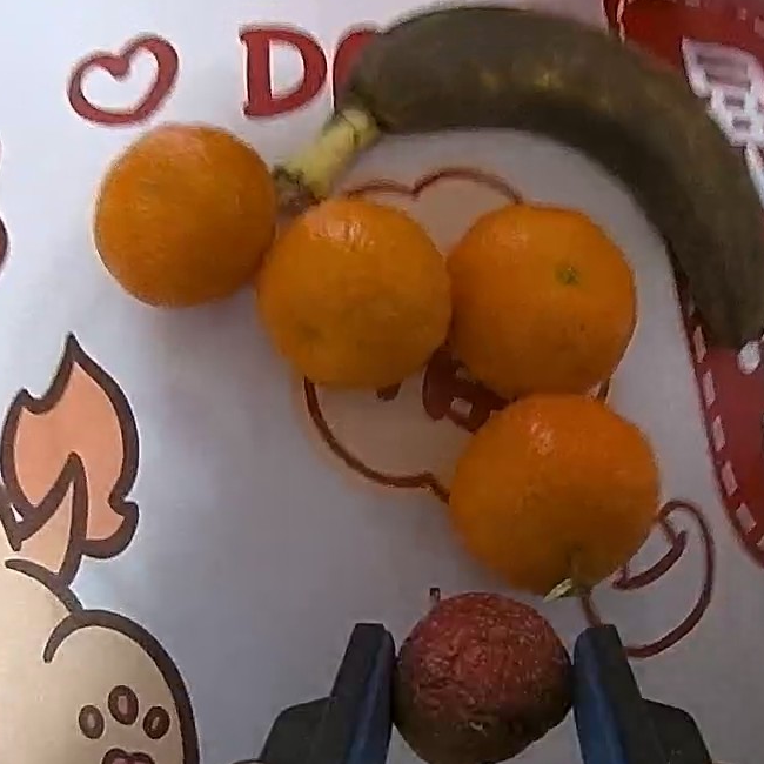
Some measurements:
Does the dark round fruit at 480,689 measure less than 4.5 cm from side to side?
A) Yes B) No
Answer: A)
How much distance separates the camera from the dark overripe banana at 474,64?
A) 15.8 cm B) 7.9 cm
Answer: A)
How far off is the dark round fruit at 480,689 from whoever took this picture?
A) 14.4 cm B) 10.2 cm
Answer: B)
